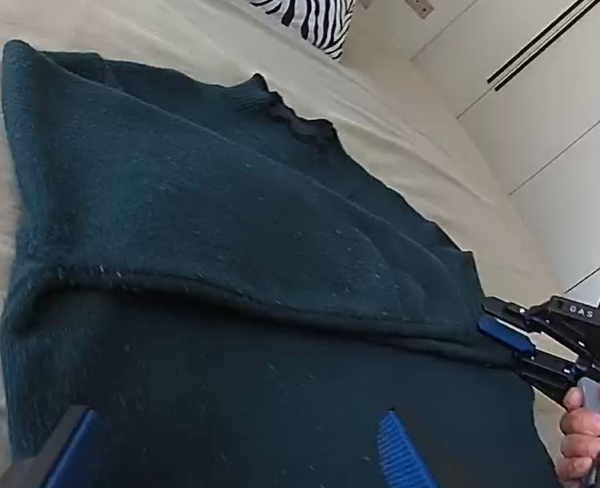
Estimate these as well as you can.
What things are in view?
Dark teal sweater, cream bedding, zebra-striped cushion, white cabinet doors with black handles, black and blue grippers, a hand.
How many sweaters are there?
There is one sweater.
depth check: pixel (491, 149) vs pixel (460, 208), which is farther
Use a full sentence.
When pixel (491, 149) and pixel (460, 208) are compared by camera distance, the farther is pixel (491, 149).
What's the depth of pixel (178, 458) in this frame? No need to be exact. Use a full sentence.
The z-distance from the camera to pixel (178, 458) is 6 in.
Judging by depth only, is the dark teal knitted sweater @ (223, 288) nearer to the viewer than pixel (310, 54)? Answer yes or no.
Yes.
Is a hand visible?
Yes, part of a hand is visible at the right edge.
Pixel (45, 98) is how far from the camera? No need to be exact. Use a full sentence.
Pixel (45, 98) is at a depth of 8 in.
